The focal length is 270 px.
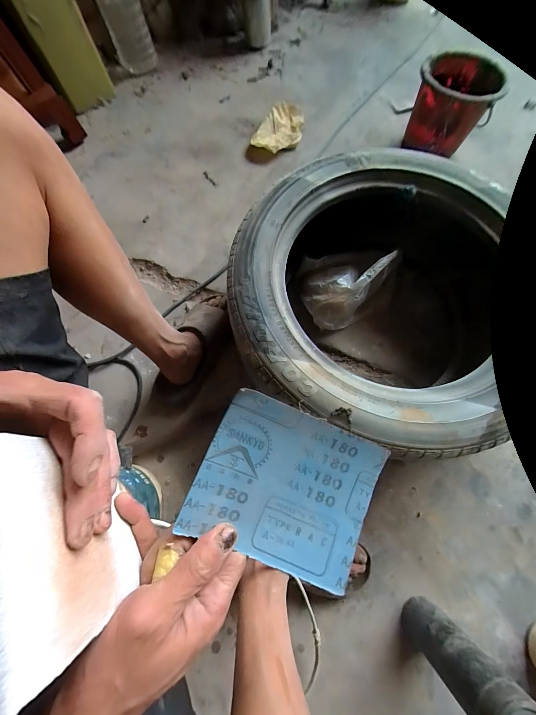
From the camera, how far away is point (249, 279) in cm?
44.0

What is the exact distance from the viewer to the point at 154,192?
765 mm

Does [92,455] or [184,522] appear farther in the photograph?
[184,522]

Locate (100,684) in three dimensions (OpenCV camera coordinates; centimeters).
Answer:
(-8.9, 17.3, 14.3)

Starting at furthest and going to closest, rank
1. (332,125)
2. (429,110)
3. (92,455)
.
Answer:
(332,125), (429,110), (92,455)

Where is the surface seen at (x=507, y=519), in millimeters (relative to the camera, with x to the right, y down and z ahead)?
(460, 311, 517)

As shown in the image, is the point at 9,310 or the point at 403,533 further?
the point at 403,533

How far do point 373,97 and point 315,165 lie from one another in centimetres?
64.0

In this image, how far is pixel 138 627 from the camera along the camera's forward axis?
0.491ft

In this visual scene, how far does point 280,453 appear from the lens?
210mm

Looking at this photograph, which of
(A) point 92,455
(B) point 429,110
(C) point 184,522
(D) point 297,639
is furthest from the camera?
(B) point 429,110

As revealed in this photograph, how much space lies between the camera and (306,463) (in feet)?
0.706

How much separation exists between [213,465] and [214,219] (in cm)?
69.6

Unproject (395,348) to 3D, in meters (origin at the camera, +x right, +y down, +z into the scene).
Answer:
(0.306, -0.022, 0.648)

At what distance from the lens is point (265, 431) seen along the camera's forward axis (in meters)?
0.206

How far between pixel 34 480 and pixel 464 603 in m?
0.692

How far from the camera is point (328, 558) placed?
21.0 cm

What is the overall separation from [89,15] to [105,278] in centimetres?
118.2

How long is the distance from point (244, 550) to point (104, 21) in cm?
146.4

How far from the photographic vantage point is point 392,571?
49.5 cm

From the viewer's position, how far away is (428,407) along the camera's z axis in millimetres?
385

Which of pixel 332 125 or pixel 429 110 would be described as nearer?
pixel 429 110

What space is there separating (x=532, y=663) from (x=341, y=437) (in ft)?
2.034
